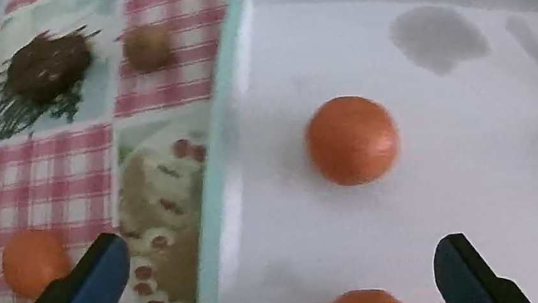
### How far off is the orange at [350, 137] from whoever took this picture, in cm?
15.5

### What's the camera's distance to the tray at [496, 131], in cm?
18.3

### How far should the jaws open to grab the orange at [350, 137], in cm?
3.7

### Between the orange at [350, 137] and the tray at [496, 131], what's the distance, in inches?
3.5

